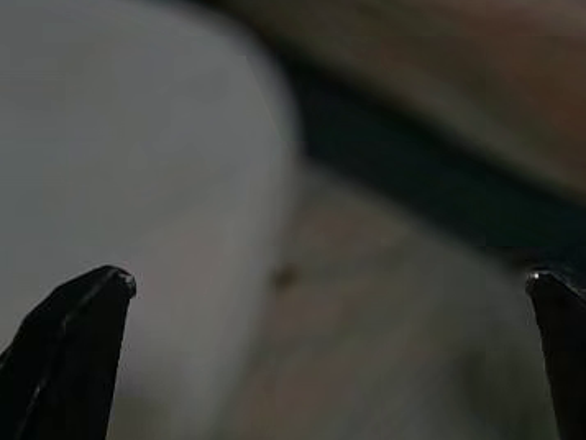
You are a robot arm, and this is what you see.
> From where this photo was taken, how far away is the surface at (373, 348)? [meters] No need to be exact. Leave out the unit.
0.83
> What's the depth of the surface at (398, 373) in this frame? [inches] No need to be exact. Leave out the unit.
32
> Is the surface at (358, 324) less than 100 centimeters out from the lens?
yep
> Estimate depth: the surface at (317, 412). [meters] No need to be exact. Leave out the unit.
0.82
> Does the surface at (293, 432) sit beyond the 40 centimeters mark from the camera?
yep
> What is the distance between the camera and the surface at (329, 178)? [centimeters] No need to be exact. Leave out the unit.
88
